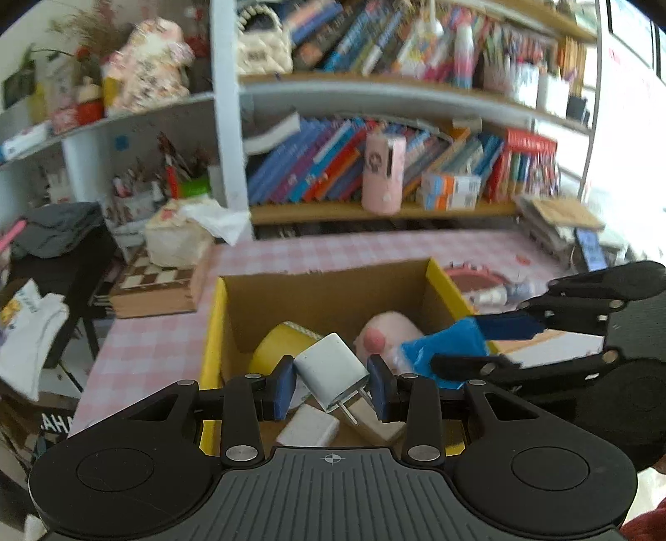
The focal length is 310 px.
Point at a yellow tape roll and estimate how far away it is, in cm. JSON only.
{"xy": [283, 346], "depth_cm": 28.4}
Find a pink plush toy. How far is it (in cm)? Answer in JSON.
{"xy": [387, 337], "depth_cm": 29.8}
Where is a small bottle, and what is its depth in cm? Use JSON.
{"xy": [495, 296], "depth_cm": 44.5}
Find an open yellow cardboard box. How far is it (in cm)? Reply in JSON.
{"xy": [213, 333], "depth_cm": 24.8}
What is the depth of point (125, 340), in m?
0.382
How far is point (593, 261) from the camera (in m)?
0.490
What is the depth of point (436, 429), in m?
0.067
